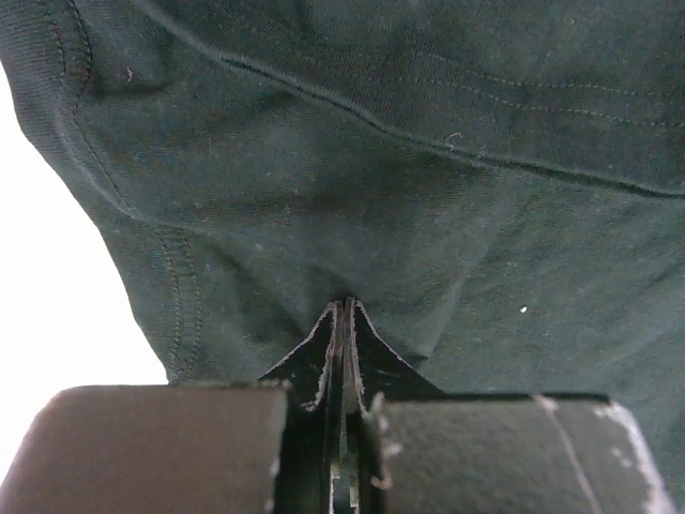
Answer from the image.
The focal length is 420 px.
<question>Let me know the depth of the spot at pixel (109, 265).</question>
<answer>0.151 m</answer>
<question>Let me know the depth of the spot at pixel (669, 115).</question>
<answer>0.109 m</answer>
<question>Let me know the depth of the spot at pixel (603, 311).</question>
<answer>0.143 m</answer>
<question>Let me know the depth of the spot at pixel (333, 130).</question>
<answer>0.118 m</answer>
<question>Let me know the depth of the spot at pixel (226, 71).</question>
<answer>0.112 m</answer>
<question>Let me know the depth of the spot at pixel (289, 233).</question>
<answer>0.133 m</answer>
